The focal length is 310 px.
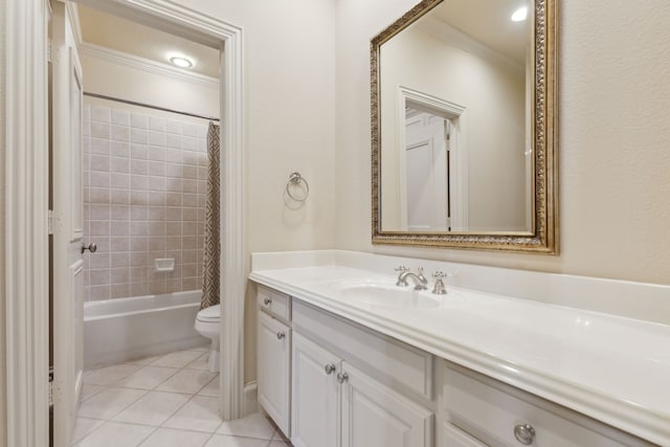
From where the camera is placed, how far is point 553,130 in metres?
0.98

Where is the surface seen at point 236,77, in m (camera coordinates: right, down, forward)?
(-0.52, -0.76, 1.61)

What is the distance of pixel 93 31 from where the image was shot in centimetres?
239

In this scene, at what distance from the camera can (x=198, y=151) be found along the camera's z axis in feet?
10.2

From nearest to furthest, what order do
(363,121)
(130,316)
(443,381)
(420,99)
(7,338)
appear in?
(443,381), (7,338), (420,99), (363,121), (130,316)

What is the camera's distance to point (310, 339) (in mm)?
1188

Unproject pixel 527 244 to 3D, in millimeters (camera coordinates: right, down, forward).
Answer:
(646, 70, 1043)

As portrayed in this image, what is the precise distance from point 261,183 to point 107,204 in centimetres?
180

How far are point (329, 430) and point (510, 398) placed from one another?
2.33 feet

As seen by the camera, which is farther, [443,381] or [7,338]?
[7,338]

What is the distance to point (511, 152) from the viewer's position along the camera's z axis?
1.12m

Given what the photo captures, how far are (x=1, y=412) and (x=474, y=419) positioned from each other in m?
1.52

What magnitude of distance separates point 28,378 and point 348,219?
5.00 feet

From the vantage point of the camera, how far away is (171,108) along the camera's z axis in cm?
296

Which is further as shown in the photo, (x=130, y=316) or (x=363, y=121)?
(x=130, y=316)

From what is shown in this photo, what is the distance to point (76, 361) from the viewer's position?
1.64 m

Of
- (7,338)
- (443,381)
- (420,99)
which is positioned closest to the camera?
(443,381)

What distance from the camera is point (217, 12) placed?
1.59m

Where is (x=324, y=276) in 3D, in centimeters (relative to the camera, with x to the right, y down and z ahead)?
(-5, 26, 150)

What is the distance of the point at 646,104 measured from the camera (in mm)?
805

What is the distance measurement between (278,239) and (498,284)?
44.5 inches

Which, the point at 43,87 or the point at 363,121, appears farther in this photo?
the point at 363,121

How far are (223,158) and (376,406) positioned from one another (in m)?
1.32
